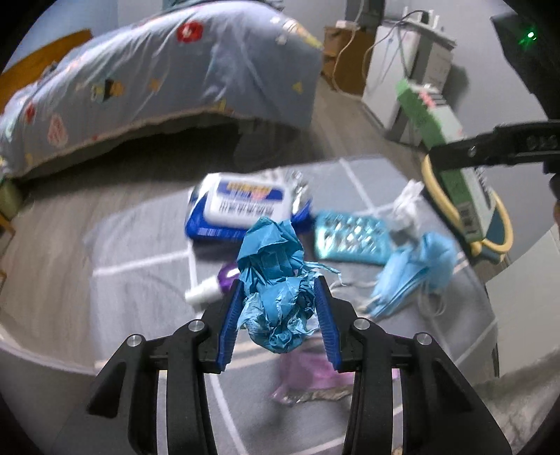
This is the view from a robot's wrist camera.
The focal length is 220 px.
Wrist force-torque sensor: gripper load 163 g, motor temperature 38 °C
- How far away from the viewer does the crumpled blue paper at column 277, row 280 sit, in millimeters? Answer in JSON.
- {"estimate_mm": 117}
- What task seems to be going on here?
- Clearing scattered items off a mat
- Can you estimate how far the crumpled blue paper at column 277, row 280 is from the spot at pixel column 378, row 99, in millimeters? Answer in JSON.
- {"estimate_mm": 1140}
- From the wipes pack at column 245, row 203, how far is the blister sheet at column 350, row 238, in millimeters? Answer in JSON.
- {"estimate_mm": 129}
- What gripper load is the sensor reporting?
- 163 g
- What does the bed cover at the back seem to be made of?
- Soft fabric
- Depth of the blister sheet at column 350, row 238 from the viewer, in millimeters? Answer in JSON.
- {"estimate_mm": 248}
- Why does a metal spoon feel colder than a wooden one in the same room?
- Metal conducts heat away from your hand faster than wood does.
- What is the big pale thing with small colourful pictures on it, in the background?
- It looks like a quilt spread over a bed.
